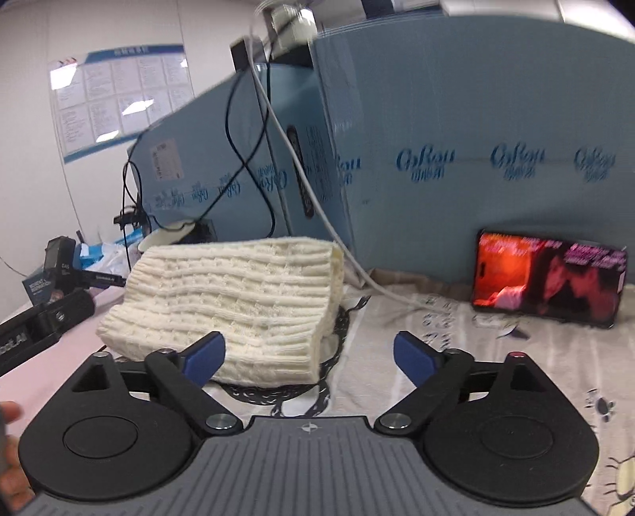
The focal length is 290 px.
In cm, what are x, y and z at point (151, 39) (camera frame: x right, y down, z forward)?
(-126.9, -183.0, 162.1)

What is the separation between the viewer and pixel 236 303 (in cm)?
25.6

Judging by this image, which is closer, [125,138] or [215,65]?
[125,138]

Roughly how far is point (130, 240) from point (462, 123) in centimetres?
89.5

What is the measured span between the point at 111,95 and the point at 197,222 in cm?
198.2

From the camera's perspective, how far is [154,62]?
1.716 m

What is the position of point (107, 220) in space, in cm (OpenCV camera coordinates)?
(-137.9, -30.4, 168.1)

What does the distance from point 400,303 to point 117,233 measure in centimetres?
206.4

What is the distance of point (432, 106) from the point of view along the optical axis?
212mm

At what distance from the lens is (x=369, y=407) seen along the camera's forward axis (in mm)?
181

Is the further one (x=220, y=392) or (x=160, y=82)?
(x=160, y=82)

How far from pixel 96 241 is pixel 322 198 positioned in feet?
6.251

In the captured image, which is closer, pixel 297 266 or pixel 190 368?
pixel 190 368

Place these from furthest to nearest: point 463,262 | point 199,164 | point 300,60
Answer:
point 199,164, point 300,60, point 463,262

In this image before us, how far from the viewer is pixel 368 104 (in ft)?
0.768

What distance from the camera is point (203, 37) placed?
1998mm

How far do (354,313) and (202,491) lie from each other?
0.240 meters

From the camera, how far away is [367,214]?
283mm

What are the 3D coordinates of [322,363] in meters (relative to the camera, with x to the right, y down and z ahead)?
(0.012, 0.080, 0.229)

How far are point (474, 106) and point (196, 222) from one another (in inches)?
17.34

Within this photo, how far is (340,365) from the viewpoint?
0.731ft

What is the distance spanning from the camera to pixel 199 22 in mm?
1909

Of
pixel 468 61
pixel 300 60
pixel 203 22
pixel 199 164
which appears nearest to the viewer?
pixel 468 61
